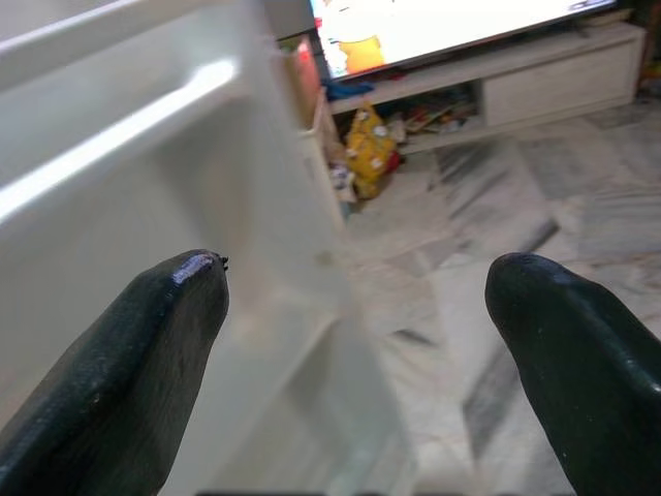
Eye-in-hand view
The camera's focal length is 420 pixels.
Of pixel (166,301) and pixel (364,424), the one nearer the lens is pixel (166,301).
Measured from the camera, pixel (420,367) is 102.7 cm away.
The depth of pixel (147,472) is 6.6 cm.
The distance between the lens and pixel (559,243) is 122.2 cm.
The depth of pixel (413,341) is 109.2 cm.
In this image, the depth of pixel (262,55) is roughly 25.8 cm.
